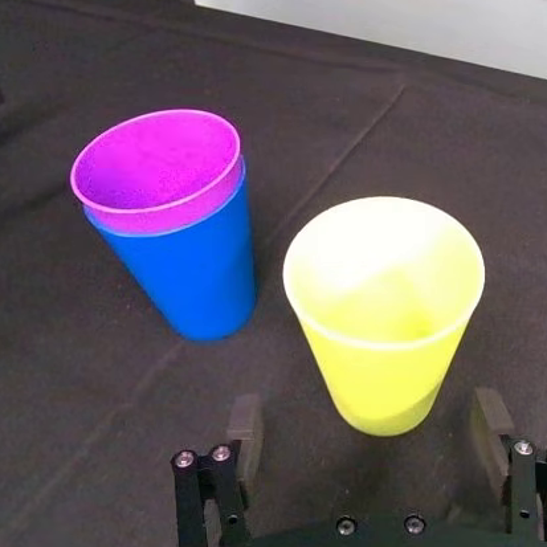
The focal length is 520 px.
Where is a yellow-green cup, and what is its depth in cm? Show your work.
Position in the image: (383, 270)
Opposite edges: (330, 394), (416, 201)
Apparent size = sqrt((416 - 330)**2 + (394 - 201)**2) = 211 px
True size ~ 7.7 cm
Depth = focal length * true size / apparent size = 520 * 7.7 / 211 = 19.0 cm
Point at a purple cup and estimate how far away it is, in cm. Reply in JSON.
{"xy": [164, 168], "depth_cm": 23.0}
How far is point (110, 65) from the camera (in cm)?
45.4
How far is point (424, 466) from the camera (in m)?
0.20
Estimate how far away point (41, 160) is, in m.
0.36
